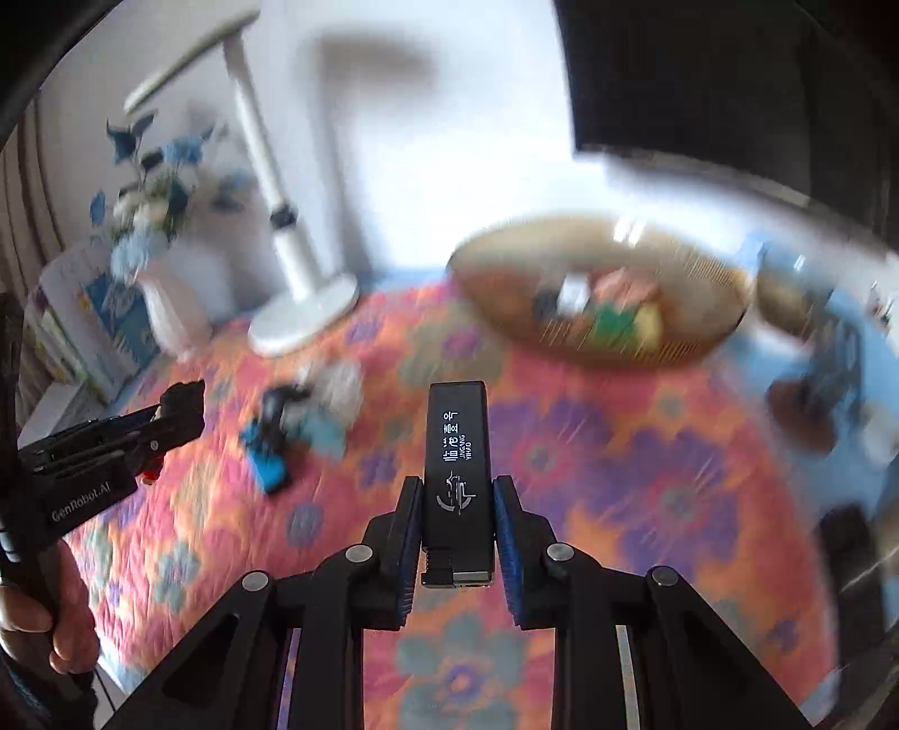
**how wide is the black lighter @ <457, 443>, more than 40 mm? Yes or no?**
no

**please estimate depth for the brown bowl @ <691, 342>
[mm]**
176

**Using depth, how far is the brown bowl @ <691, 342> from the flowered cloth @ <618, 478>? [mm]**
97

**Which is closest to the camera between the flowered cloth @ <618, 478> and the black lighter @ <457, 443>?**
black lighter

